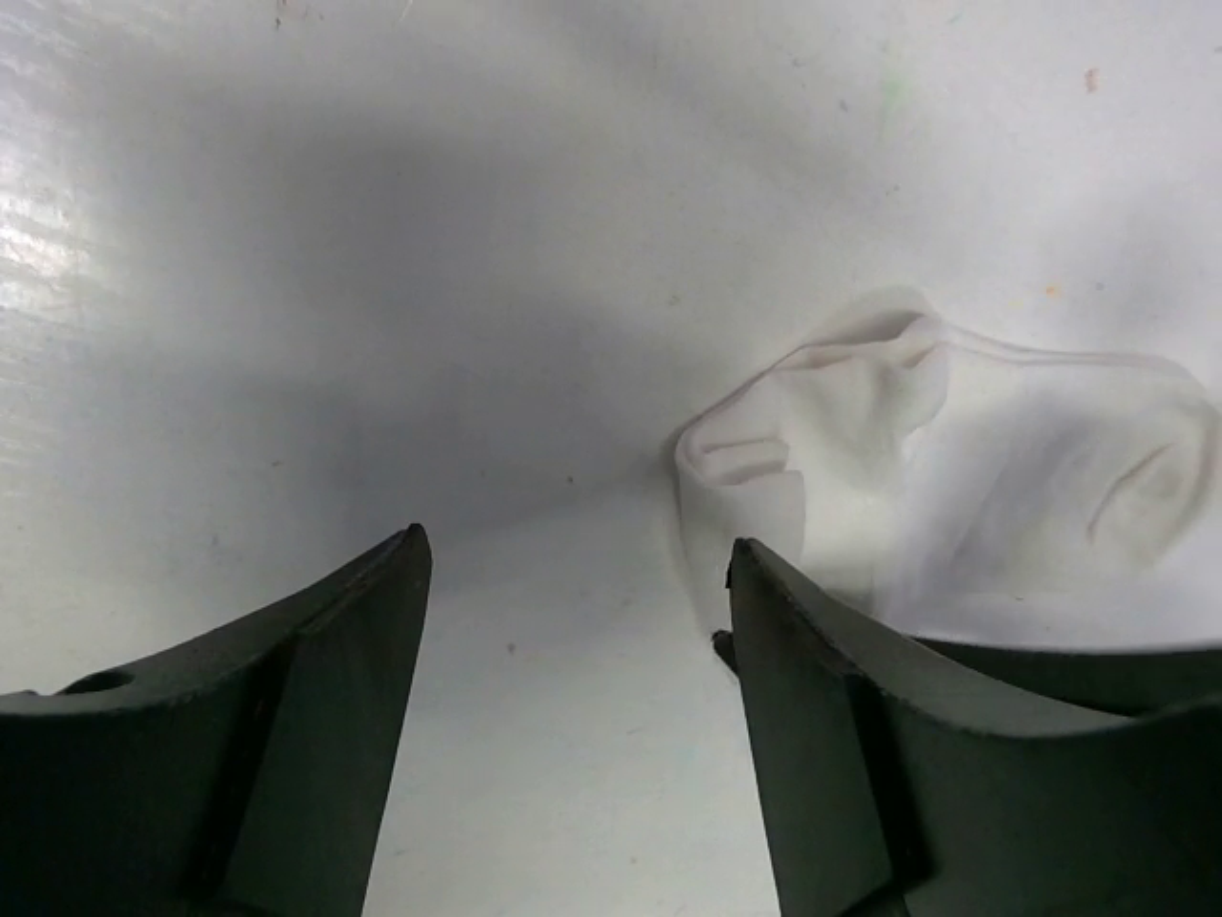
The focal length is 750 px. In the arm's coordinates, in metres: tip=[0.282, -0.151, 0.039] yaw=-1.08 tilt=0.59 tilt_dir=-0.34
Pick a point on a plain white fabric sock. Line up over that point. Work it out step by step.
Plain white fabric sock: at (978, 488)
Spot straight below the gripper: (523, 480)
Error right in the picture ≈ 0.156 m
Error up in the picture ≈ -0.038 m
Picture right, in the arm's axes = (cos(yaw), sin(yaw)) = (cos(-1.08), sin(-1.08)) = (0.471, -0.882)
Picture up, in the arm's axes = (-sin(yaw), cos(yaw)) = (0.882, 0.471)
Move = error right × picture right + error up × picture up = 0.156 × (0.471, -0.882) + (-0.038) × (0.882, 0.471) = (0.040, -0.155) m
Target = tip + move = (0.282, -0.151) + (0.040, -0.155) = (0.322, -0.306) m
Length of the move = √(0.040² + (-0.155)²) = 0.160 m
Lined up before moving (within 0.02 m)? 0.160 ≥ 0.02, so no
